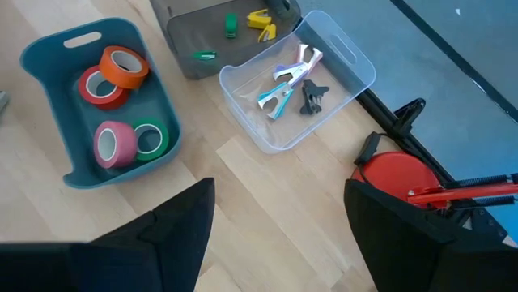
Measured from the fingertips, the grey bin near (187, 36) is 0.41 meters away.
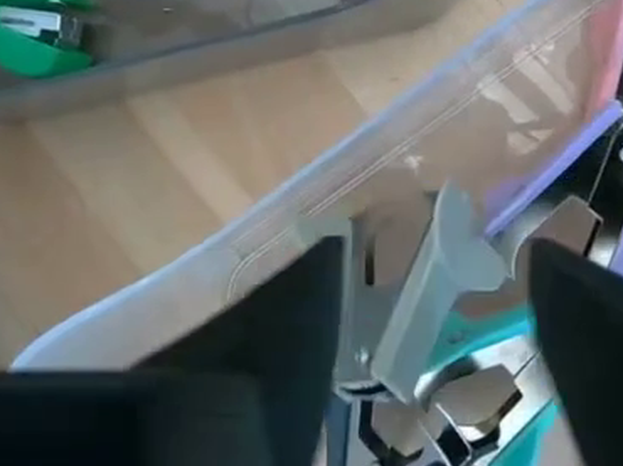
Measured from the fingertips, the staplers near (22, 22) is 0.15 meters away.
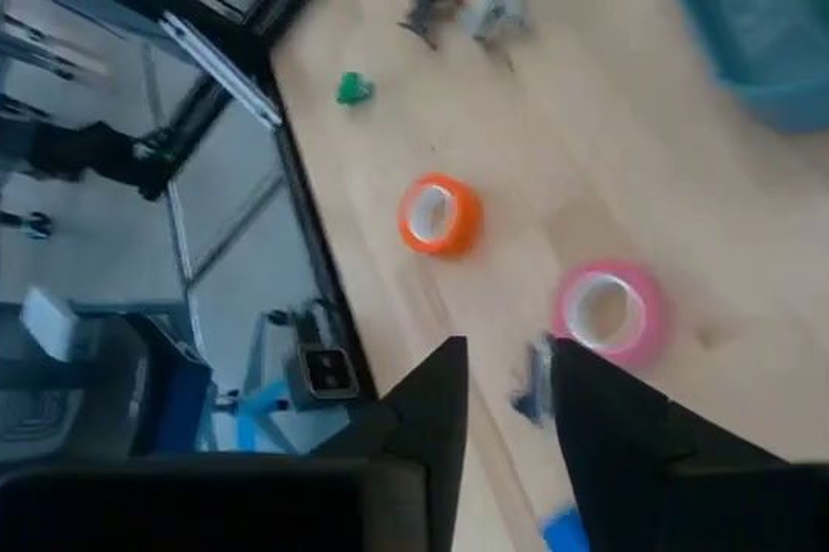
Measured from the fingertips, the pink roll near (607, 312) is 0.21 meters away.
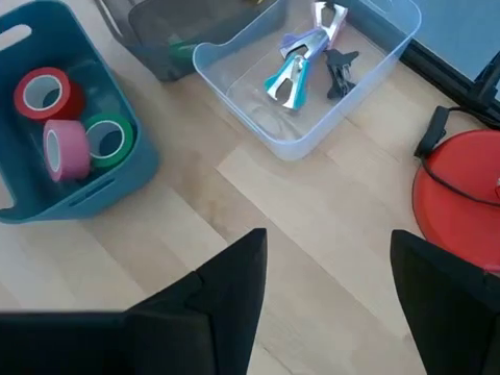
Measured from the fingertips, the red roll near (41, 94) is 0.42 meters away.
